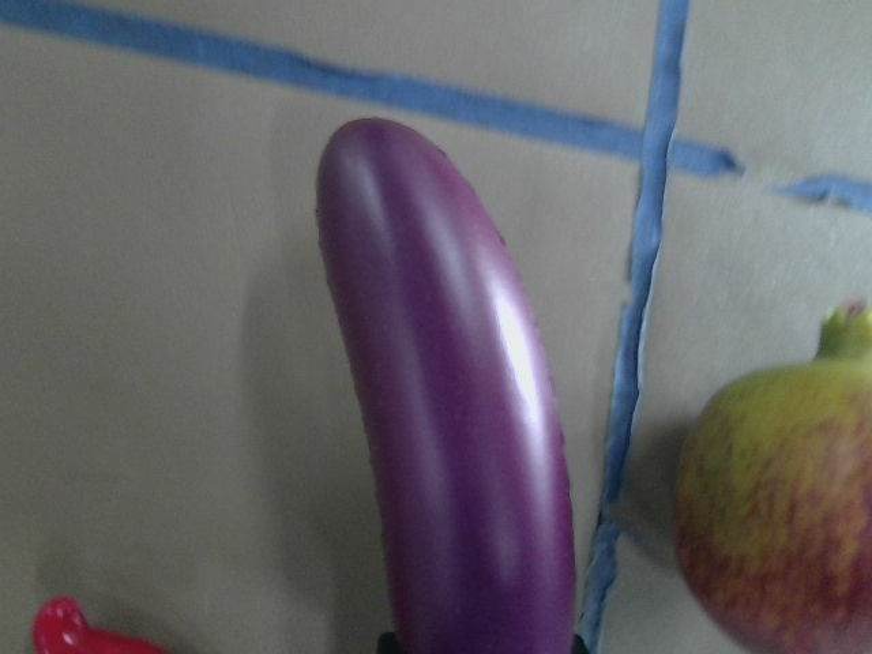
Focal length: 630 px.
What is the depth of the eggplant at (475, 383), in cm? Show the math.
Physical size ≈ 3.7 cm
Opposite edges: (360, 406), (548, 369)
Apparent size = √((548 − 360)² + (406 − 369)²) = 192 px
Distance = focal length × physical size ÷ apparent size = 630 × 3.7 ÷ 192 = 12.1 cm
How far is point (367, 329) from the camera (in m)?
0.121
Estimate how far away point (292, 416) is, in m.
0.173
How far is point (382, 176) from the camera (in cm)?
12.5
